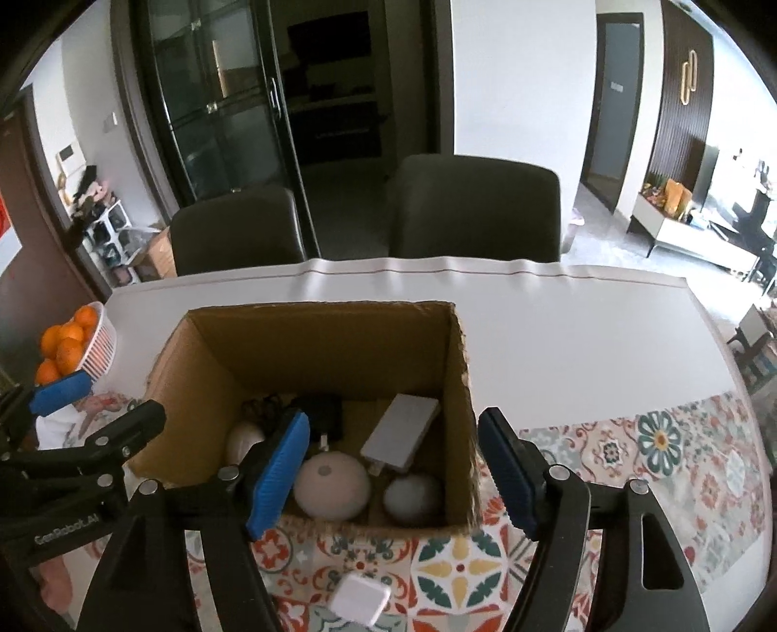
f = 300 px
From this photo, how wide is the white charger block at column 397, row 435? Report lengths in millimeters.

44 millimetres

distance from the box at column 363, row 352 to the white charger block at column 397, row 435? Report lengths in millimeters.

They're about 85 millimetres apart.

